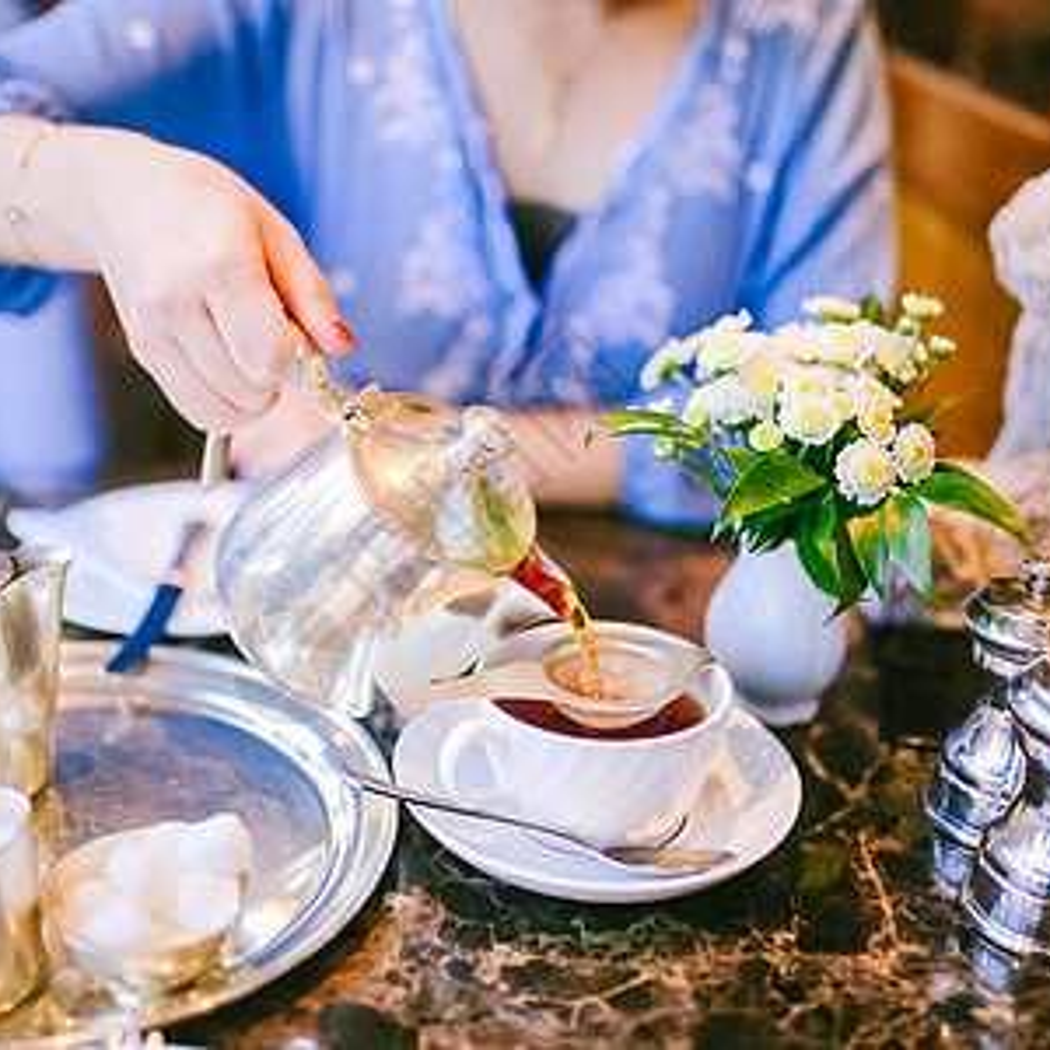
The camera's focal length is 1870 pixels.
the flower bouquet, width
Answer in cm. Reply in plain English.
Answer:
Somewhere near 16.5 centimetres.
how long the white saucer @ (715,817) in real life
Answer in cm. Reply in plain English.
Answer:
close to 14.8 centimetres
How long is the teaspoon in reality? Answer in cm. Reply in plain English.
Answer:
Maybe 14.3 centimetres.
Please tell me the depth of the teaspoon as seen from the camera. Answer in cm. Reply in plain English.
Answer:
68.1 centimetres from the camera.
